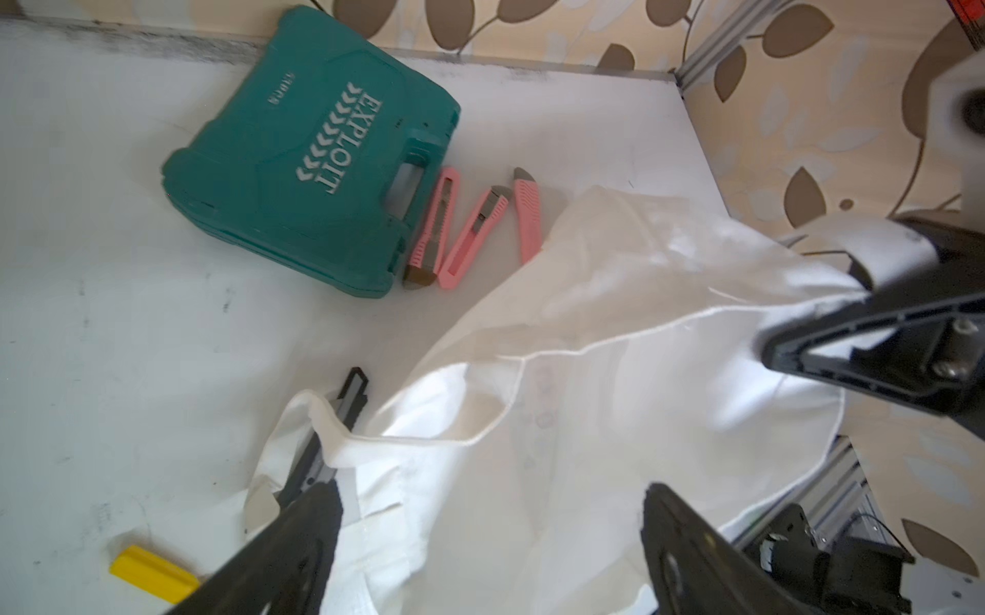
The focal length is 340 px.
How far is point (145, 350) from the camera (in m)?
0.280
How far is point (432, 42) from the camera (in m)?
0.474
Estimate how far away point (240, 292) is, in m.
0.315
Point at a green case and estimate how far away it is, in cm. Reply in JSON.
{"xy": [282, 178], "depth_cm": 30.1}
